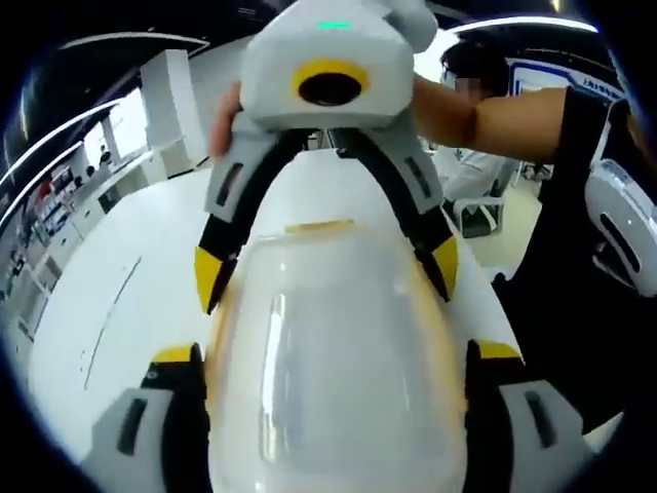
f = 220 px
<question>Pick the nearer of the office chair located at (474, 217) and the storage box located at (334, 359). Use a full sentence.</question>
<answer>From the camera's viewpoint, the closer of the office chair located at (474, 217) and the storage box located at (334, 359) is the storage box.</answer>
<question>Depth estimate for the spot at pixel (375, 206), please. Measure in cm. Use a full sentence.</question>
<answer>The z-distance from the camera to the spot at pixel (375, 206) is 34.9 cm.</answer>
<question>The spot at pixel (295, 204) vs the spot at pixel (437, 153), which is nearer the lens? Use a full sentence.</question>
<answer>Comparing the spot at pixel (295, 204) and the spot at pixel (437, 153), the smaller distance from the camera belongs to the spot at pixel (295, 204).</answer>
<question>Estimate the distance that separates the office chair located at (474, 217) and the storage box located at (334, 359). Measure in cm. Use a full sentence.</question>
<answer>The vector from the office chair located at (474, 217) to the storage box located at (334, 359) has a length of 103.2 cm.</answer>
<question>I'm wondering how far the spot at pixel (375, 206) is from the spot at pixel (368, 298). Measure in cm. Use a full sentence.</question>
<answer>The Euclidean distance from the spot at pixel (368, 298) to the spot at pixel (375, 206) measures 17.8 cm.</answer>
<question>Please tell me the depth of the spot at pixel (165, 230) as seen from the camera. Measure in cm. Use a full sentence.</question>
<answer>The estimated depth of the spot at pixel (165, 230) from the camera is 36.1 cm.</answer>
